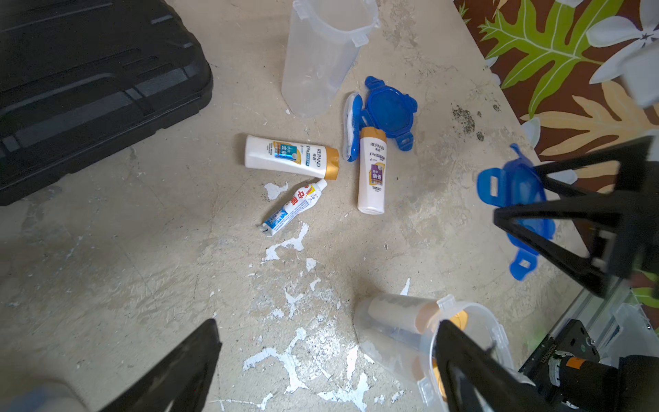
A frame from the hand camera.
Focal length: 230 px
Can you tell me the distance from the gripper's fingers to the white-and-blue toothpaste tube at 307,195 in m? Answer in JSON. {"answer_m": 0.205}
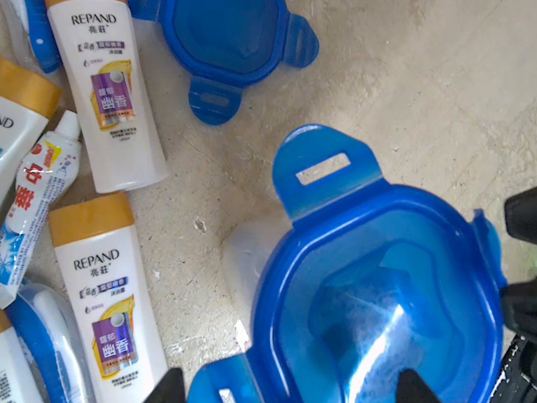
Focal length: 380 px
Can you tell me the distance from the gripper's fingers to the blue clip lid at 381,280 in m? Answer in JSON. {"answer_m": 0.040}
